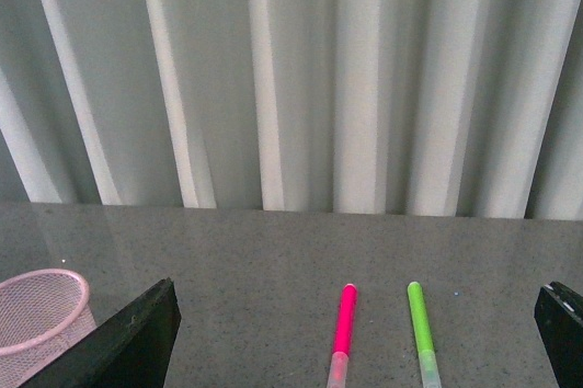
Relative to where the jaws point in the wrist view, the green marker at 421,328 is 26 centimetres down.
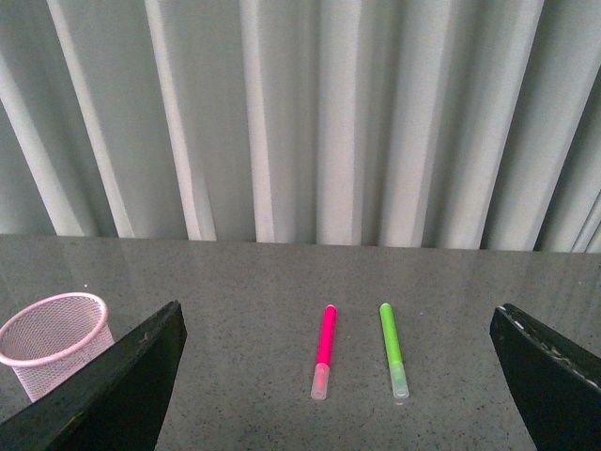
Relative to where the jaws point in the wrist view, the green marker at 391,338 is 26 centimetres down.
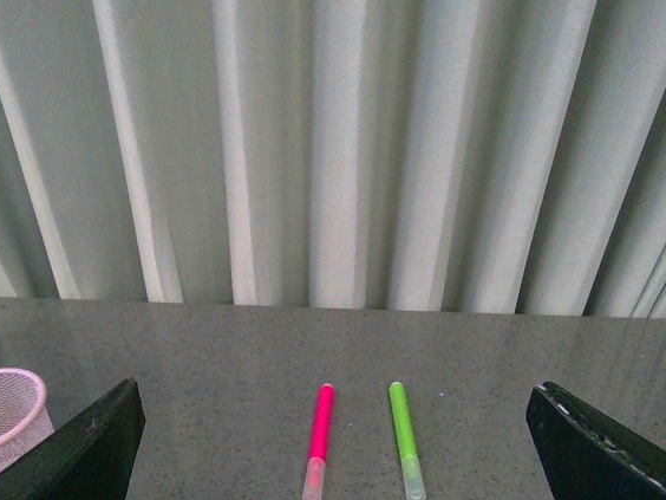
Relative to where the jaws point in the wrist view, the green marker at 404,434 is 26 centimetres down.
